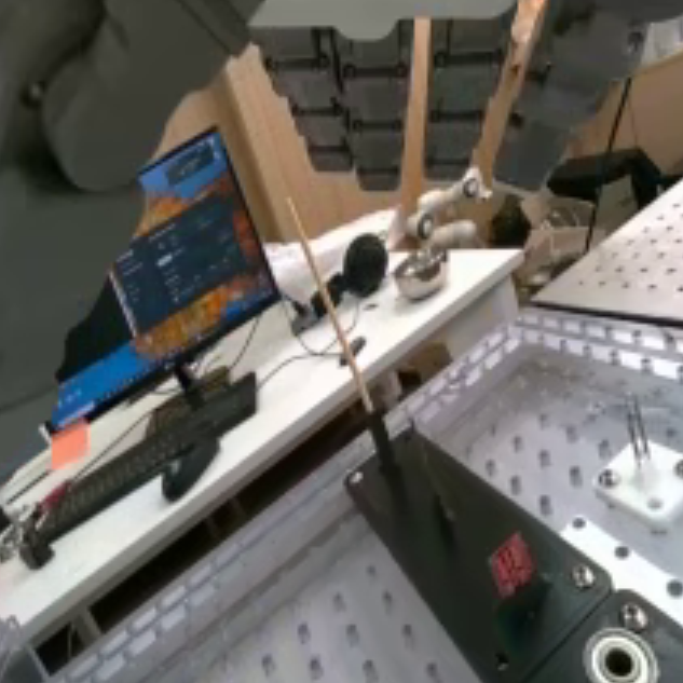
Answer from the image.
How far from the camera would you say the surface at (422,645) is?
(A) 22.5 centimetres
(B) 39.7 centimetres
A
What's the spatial distance between the surface at (474,645) and the surface at (535,490)?
(A) 9.4 centimetres
(B) 5.8 centimetres
A
How far is the surface at (509,338) from me, looking through this camera?
(A) 83.3 centimetres
(B) 42.6 centimetres
B
